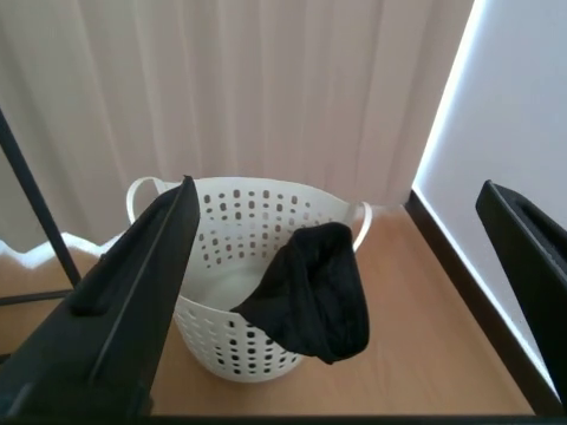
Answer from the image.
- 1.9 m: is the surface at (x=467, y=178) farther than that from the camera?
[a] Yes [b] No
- [b] No
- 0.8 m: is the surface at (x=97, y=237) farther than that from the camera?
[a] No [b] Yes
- [b] Yes
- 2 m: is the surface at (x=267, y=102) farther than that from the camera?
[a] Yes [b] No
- [b] No
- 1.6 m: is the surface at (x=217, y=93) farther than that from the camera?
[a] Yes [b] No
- [b] No
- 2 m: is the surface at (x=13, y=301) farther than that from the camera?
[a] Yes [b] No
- [b] No
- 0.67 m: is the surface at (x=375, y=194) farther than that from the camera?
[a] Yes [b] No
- [a] Yes
